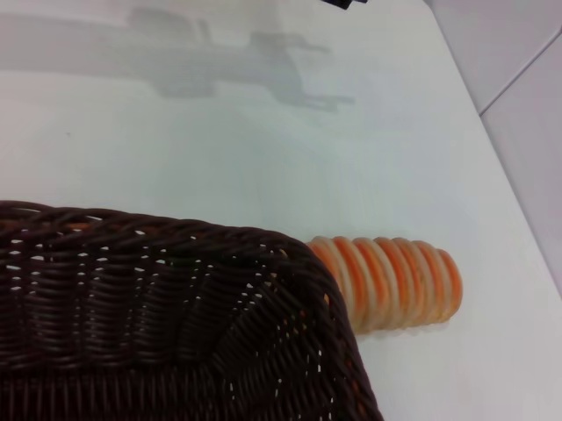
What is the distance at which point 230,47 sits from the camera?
451mm

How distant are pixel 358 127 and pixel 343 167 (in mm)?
55

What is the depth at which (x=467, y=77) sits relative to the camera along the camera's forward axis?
607mm

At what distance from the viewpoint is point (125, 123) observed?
0.36 metres

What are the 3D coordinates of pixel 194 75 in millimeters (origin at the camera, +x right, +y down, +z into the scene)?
(-72, -105, 414)

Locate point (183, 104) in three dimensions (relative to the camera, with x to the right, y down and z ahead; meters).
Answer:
(-0.076, -0.079, 0.392)

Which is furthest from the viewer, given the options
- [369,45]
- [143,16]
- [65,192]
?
[369,45]

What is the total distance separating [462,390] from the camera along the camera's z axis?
356mm

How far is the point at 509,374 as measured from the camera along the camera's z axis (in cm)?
38.8

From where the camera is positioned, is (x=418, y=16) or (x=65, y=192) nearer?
(x=65, y=192)

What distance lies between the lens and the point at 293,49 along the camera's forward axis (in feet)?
1.60

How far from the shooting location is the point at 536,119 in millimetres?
538

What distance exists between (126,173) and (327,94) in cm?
21.0

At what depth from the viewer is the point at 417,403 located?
335 mm

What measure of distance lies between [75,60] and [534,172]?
425mm

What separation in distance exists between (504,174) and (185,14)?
13.31 inches

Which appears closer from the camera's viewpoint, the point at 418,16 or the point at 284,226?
the point at 284,226

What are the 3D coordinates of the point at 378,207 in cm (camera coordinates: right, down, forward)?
(7.2, -0.3, 42.1)

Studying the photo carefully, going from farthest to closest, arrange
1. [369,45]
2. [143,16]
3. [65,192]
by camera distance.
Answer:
[369,45]
[143,16]
[65,192]

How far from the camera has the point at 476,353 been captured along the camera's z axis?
0.38 meters

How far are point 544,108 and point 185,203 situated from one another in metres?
0.38

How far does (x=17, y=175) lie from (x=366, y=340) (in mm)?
234
